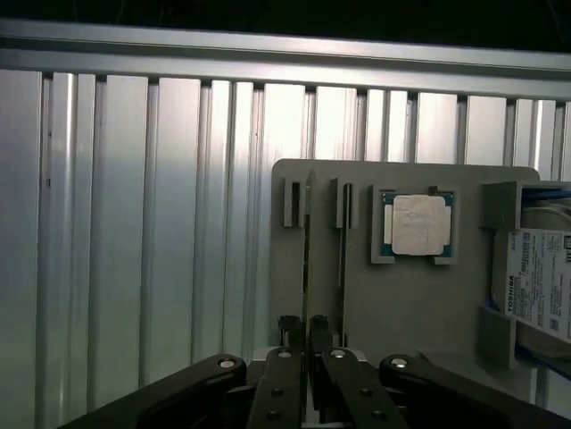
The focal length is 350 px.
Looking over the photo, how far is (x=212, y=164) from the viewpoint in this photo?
266 millimetres

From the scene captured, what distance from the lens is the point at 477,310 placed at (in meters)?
0.265

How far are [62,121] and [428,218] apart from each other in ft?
0.915

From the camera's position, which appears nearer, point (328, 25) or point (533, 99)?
point (533, 99)

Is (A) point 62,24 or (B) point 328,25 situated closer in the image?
(A) point 62,24

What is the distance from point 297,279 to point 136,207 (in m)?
0.132

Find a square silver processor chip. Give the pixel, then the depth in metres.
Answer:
(419, 224), 0.248 metres

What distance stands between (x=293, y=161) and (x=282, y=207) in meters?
0.036

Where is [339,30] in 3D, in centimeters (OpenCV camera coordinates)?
(17.1, -58.5, 108.6)

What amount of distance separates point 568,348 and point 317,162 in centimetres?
18.8

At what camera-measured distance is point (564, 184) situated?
21.5 cm

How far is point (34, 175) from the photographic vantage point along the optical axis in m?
0.260

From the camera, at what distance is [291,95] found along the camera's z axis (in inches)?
10.54

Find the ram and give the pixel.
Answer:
(306, 250)

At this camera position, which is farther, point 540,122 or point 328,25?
point 328,25

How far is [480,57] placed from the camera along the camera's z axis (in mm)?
269

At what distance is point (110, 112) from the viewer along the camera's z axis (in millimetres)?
262

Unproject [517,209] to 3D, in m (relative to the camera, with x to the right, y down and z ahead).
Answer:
(0.152, -0.006, 0.227)

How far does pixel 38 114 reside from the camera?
0.260 m
